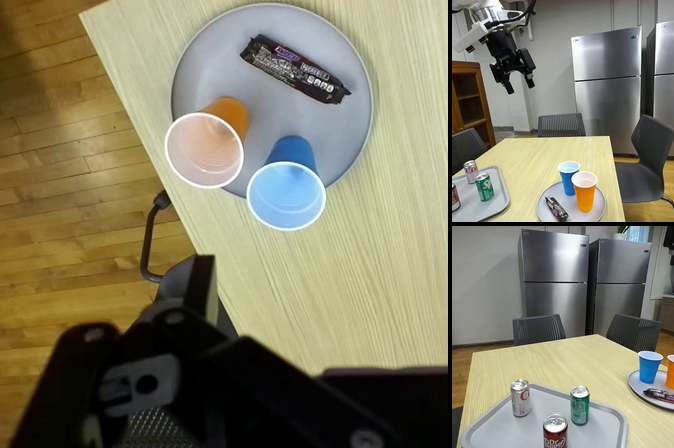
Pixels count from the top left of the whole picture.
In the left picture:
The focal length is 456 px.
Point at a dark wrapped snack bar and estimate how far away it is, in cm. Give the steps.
Location: (294, 68)
Edge pixels: (248, 44), (343, 97)
Size in pixels = √((343 - 248)² + (97 - 44)²) = 109 px
Physical size ≈ 13.4 cm
Distance from the camera = focal length × physical size / size in pixels = 456 × 13.4 / 109 = 56.1 cm
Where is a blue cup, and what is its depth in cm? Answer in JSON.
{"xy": [287, 196], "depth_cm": 61.6}
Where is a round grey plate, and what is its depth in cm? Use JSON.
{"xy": [340, 140], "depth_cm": 60.6}
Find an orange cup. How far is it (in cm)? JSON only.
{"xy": [204, 150], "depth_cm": 58.7}
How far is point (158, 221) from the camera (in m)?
1.736
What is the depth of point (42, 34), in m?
1.476
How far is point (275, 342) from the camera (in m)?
0.794
